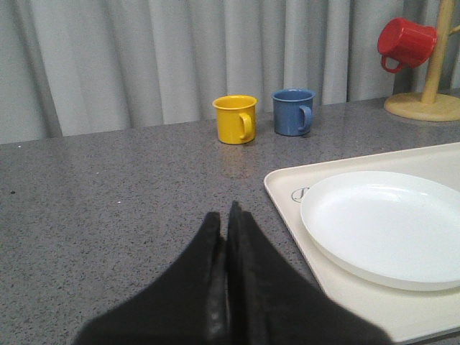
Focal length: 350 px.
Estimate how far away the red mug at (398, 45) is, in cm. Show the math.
Actual size ≈ 9.1 cm
Edges: (379, 39), (430, 55)
Size in pixels = √((430 − 379)² + (55 − 39)²) = 53 px
Depth = focal length × actual size ÷ size in pixels = 350 × 9.1 ÷ 53 = 60.1 cm
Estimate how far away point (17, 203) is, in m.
0.482
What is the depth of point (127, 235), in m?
0.400
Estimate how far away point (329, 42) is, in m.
0.733
